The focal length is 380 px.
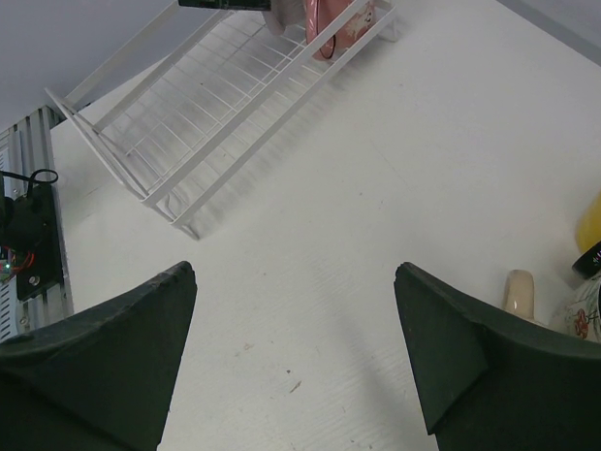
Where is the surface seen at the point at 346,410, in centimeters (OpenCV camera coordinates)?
(4.2, 17.1, 34.7)

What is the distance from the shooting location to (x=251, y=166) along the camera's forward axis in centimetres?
50.9

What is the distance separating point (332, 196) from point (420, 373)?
1.120ft

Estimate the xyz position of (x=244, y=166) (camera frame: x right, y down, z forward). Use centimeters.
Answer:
(-7.6, -8.0, 51.2)

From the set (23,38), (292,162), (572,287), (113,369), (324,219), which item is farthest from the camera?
(23,38)

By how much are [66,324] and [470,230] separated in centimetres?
37.8

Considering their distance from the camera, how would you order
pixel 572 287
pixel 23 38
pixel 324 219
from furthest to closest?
pixel 23 38 → pixel 324 219 → pixel 572 287

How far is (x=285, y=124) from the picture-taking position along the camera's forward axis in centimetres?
52.3

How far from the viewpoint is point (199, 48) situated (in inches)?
26.17

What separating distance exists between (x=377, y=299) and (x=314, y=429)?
0.447 feet

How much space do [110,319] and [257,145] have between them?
15.86 inches

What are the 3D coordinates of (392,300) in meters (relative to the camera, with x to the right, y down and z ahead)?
(0.092, 0.075, 0.379)

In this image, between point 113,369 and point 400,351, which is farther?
point 400,351

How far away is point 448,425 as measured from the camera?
9.8 cm

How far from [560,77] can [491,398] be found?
491 millimetres

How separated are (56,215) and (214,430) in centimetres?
42.0

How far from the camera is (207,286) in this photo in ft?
1.47

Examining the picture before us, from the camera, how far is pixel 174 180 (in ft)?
1.32

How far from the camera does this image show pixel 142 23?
700 mm

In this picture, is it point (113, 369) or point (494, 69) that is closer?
point (113, 369)

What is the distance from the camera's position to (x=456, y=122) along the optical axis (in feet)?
1.47

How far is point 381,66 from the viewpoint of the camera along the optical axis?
1.710 ft
